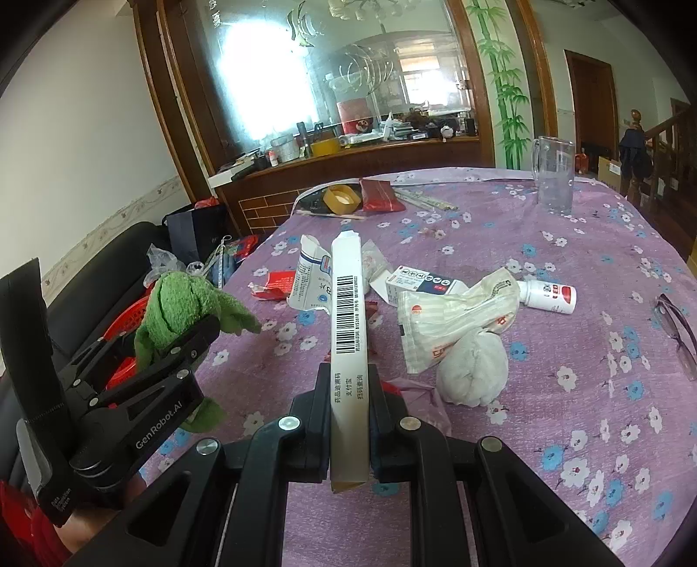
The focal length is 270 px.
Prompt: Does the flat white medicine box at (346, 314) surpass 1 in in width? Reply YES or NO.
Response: NO

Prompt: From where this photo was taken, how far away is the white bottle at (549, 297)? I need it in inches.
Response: 8.6 in

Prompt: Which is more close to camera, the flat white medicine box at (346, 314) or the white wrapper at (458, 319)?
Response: the flat white medicine box

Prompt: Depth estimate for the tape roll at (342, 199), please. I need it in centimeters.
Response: 53.4 cm

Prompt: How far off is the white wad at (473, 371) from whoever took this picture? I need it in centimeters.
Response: 16.4 cm

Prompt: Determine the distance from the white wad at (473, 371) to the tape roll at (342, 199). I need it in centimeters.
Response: 46.3 cm

